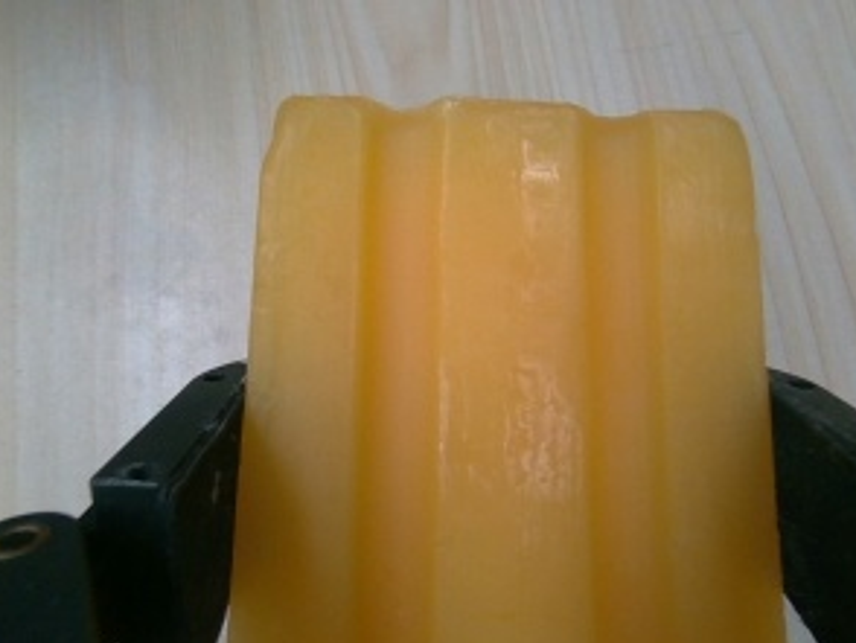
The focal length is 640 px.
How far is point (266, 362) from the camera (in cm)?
8.0
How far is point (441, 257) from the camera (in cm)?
8.0
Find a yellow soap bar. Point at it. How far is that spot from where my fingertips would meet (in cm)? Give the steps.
Where the fingertips would meet: at (482, 385), depth ≈ 11.2 cm
Yellow soap bar: at (508, 510), depth ≈ 7.5 cm
Forward = object depth − fingertip depth = 7.5 − 11.2 = -3.7 cm
Right of the fingertips ≈ 0.0 cm
Down from the fingertips ≈ 1.3 cm
Distance = √(forward² + right² + down²) = √((-3.7)² + 0.0² + 1.3²) = 3.9 cm
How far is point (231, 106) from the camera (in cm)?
22.1
